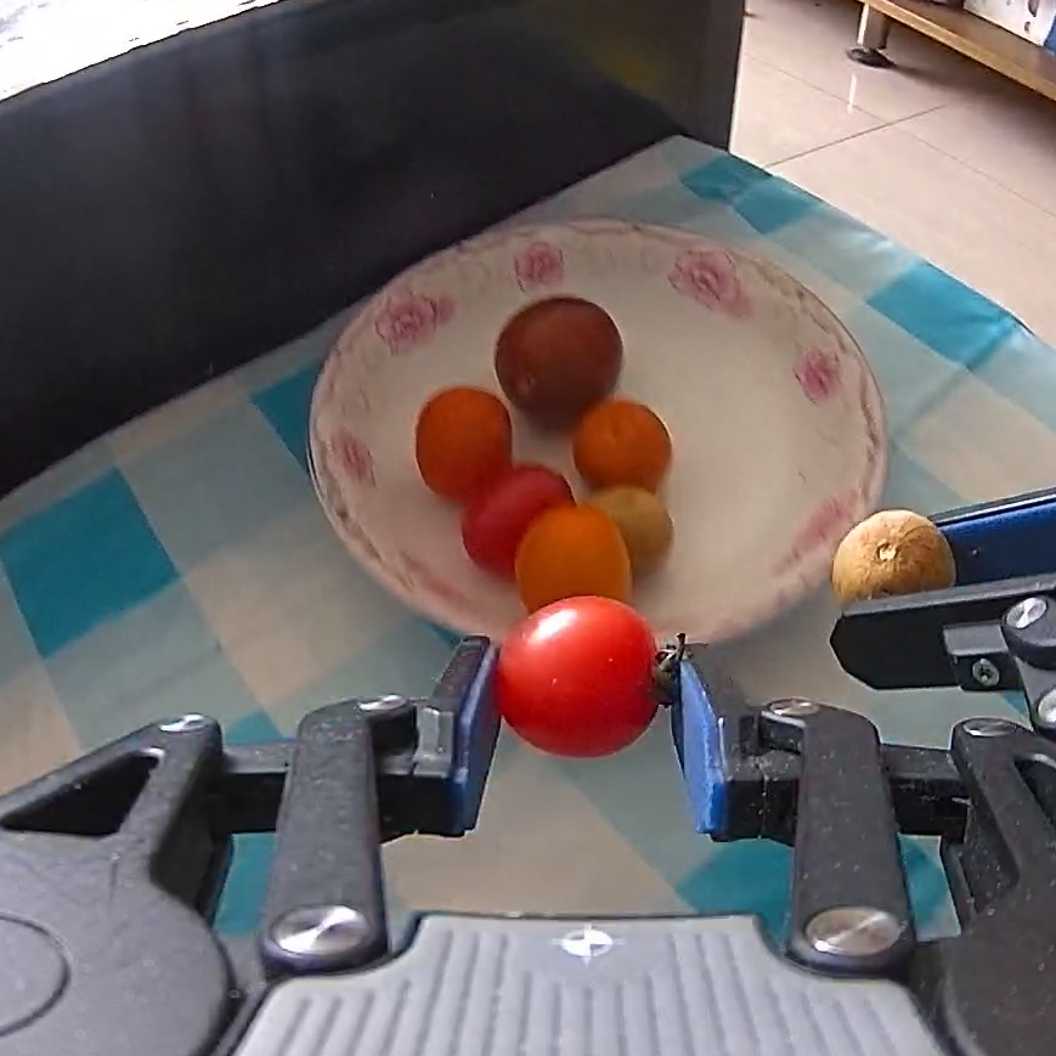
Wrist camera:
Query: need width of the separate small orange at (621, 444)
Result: 3.0 cm
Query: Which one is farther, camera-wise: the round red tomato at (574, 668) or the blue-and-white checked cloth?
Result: the blue-and-white checked cloth
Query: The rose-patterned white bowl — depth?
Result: 31.3 cm
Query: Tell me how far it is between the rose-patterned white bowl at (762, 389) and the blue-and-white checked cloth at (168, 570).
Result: 21.1 cm
